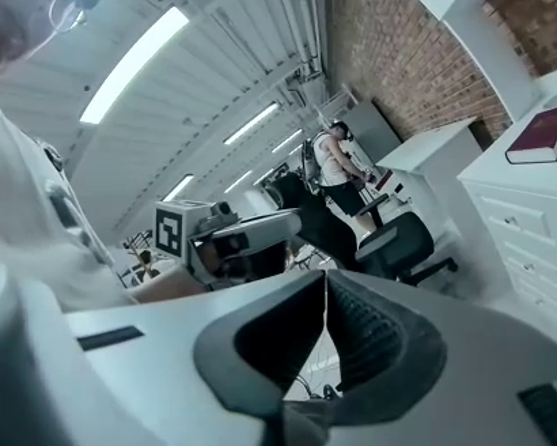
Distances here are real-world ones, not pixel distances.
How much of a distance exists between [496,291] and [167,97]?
3.307 metres

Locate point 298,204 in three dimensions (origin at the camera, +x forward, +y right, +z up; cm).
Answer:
(117.8, 11.0, 10.3)

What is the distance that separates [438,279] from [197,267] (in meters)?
1.482

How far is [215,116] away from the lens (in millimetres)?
3020

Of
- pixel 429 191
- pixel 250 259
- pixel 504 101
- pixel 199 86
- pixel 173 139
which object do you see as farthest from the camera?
pixel 173 139

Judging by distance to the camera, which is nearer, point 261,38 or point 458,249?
point 458,249

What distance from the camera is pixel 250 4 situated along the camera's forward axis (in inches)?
51.53

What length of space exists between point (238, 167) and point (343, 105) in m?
2.343

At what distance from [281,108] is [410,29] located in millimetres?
3129

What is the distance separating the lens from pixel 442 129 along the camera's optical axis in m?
1.129

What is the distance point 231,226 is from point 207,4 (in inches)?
73.52

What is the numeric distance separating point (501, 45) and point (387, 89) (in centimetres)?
153.8

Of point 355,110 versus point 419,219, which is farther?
point 355,110

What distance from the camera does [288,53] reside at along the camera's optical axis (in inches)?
93.48

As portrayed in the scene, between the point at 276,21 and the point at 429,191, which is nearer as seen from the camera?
the point at 429,191

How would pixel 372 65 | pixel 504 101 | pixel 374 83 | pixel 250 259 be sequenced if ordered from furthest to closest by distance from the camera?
pixel 374 83 → pixel 372 65 → pixel 504 101 → pixel 250 259

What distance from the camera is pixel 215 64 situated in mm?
1938

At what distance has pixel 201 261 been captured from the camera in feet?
0.786

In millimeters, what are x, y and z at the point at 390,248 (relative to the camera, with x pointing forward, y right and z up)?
(980, 571, -154)

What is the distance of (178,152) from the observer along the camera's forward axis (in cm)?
341.6

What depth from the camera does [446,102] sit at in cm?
97.3

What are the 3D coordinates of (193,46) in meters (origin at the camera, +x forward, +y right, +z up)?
(1.539, -0.949, 1.631)

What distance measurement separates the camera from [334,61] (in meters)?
2.273
